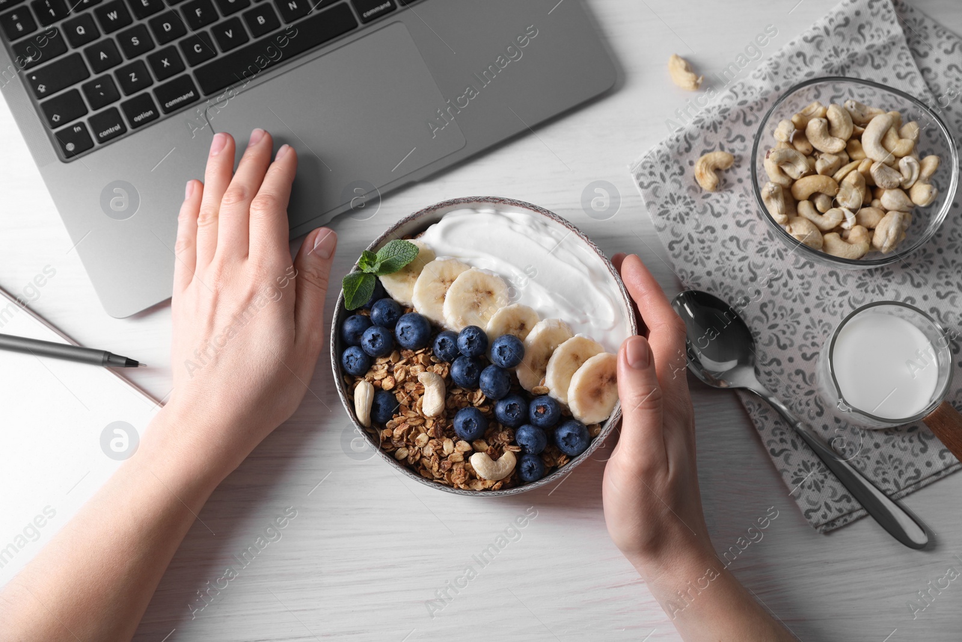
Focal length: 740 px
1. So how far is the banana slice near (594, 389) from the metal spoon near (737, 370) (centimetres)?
9.8cm
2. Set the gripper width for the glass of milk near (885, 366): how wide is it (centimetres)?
7.6cm
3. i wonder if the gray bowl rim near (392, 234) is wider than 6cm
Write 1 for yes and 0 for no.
1
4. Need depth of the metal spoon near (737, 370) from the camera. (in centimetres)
40.4cm
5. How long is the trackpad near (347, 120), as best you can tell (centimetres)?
11.7cm
